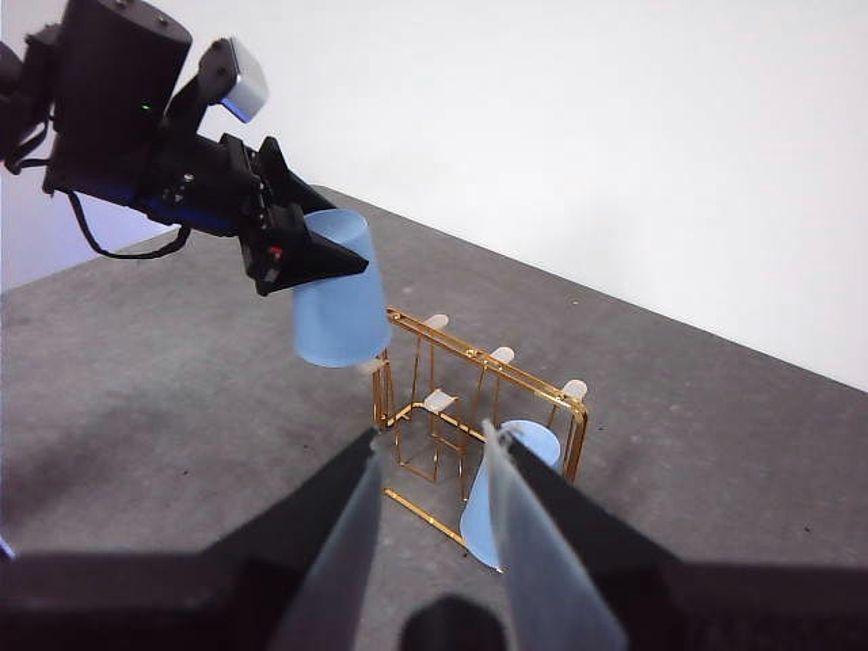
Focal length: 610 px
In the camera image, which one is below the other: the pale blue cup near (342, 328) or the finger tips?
the finger tips
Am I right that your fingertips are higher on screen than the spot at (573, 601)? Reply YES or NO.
YES
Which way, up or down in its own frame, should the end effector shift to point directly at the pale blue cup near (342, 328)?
down
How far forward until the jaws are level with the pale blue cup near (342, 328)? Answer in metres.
0.321 metres
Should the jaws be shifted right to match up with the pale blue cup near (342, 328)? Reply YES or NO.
NO
